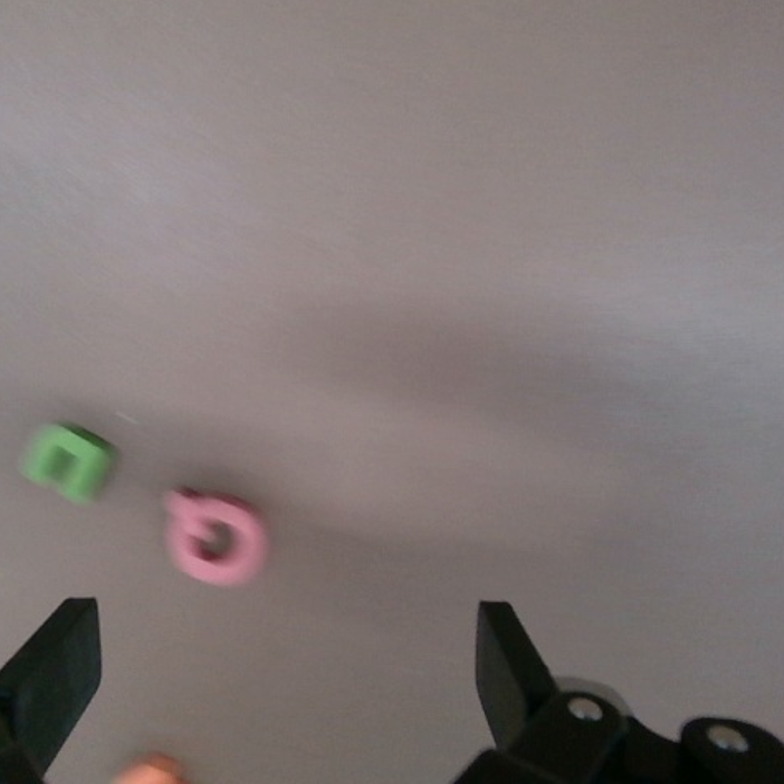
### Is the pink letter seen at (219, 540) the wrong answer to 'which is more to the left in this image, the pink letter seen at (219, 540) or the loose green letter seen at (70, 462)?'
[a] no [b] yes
[b]

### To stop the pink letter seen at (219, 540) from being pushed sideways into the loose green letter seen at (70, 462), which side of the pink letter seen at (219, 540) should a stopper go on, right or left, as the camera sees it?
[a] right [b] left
[b]

